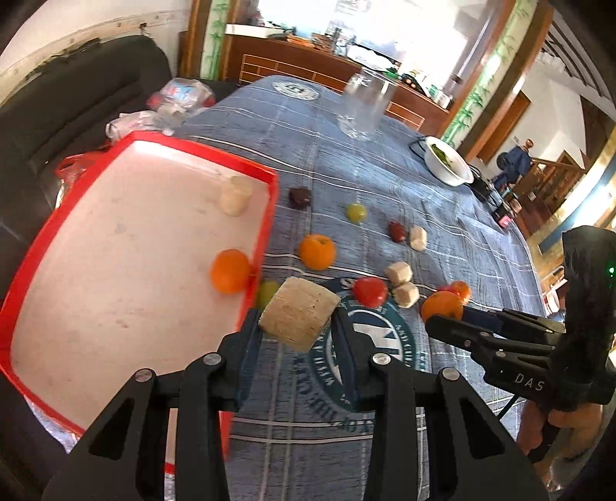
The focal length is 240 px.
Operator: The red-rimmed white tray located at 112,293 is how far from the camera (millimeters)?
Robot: About 149 mm
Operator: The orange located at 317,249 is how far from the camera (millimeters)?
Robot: About 223 mm
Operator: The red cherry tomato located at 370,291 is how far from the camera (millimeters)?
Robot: About 215 mm
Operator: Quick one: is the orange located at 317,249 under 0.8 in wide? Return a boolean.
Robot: False
